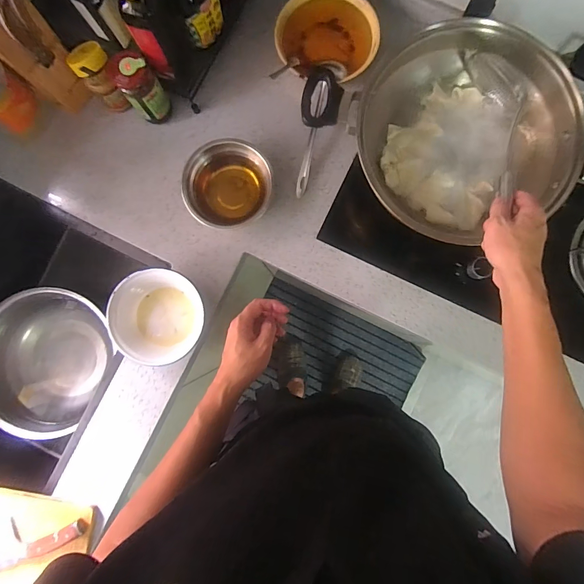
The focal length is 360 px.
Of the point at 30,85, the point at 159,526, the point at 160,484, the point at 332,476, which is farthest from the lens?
the point at 30,85

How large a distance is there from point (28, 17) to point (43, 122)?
0.692 feet

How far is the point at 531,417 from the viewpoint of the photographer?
368 mm

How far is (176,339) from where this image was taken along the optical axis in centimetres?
71.3

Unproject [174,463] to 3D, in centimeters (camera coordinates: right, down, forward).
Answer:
(-13.9, 20.6, 43.5)

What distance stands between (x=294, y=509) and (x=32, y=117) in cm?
82.5

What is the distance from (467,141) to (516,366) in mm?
420

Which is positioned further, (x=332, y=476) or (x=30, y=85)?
(x=30, y=85)

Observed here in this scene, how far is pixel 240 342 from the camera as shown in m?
0.498

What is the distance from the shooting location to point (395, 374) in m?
1.410

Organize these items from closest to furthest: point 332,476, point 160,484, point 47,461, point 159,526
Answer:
point 159,526, point 332,476, point 160,484, point 47,461

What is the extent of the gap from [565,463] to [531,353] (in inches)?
4.22

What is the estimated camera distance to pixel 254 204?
704mm

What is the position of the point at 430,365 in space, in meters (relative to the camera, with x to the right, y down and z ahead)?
(0.544, 0.289, 1.395)

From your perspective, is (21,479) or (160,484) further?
(21,479)

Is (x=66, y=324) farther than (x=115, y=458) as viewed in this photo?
Yes

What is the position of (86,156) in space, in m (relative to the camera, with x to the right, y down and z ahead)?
(-0.415, -0.274, 0.745)

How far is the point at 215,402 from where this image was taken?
46.8 centimetres

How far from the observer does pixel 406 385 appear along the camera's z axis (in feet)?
4.580

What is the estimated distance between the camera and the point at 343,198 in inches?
31.86

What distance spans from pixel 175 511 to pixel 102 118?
2.404 feet

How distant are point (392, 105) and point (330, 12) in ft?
0.811

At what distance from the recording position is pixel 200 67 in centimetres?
70.4
